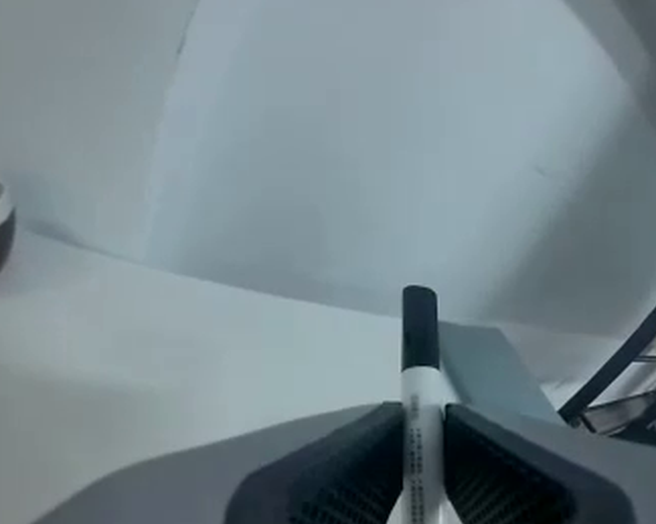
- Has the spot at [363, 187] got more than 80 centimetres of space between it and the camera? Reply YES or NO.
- NO
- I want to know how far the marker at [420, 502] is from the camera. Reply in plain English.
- The depth of the marker at [420, 502] is 9.4 centimetres.
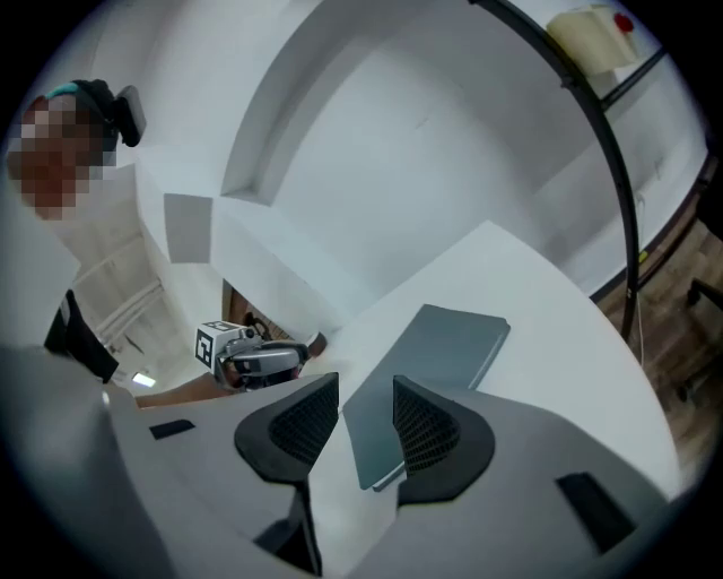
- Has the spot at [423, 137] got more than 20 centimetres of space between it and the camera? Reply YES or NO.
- YES
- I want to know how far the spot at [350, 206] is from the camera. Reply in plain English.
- The depth of the spot at [350, 206] is 56.4 centimetres.
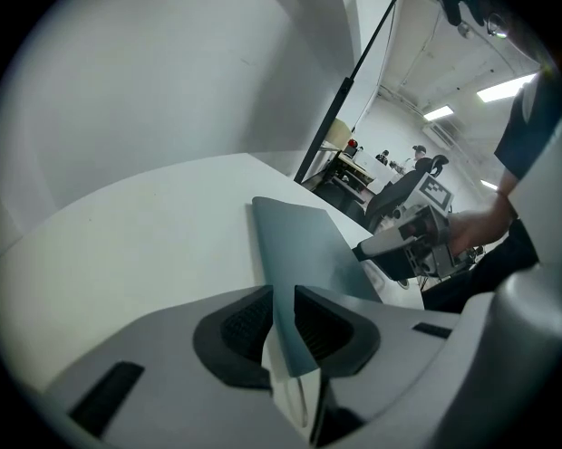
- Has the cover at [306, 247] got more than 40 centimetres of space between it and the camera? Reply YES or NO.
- NO
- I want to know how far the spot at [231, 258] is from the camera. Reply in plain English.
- The depth of the spot at [231, 258] is 14.5 centimetres.
